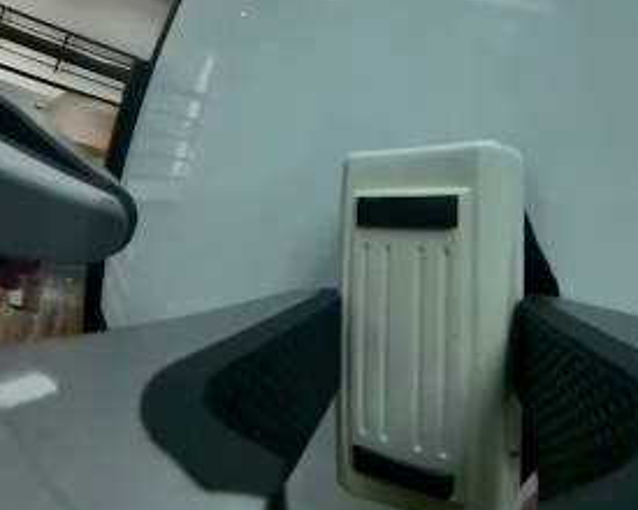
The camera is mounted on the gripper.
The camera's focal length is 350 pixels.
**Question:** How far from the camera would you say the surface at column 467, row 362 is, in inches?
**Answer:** 3.4 inches

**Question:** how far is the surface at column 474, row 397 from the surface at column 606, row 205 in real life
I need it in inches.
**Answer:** 2.8 inches

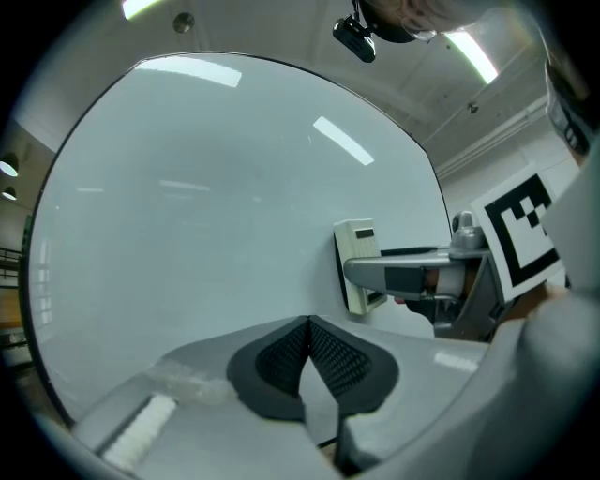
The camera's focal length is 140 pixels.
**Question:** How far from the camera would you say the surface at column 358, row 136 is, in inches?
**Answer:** 11.7 inches

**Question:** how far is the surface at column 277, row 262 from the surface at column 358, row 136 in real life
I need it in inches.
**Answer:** 14.3 inches

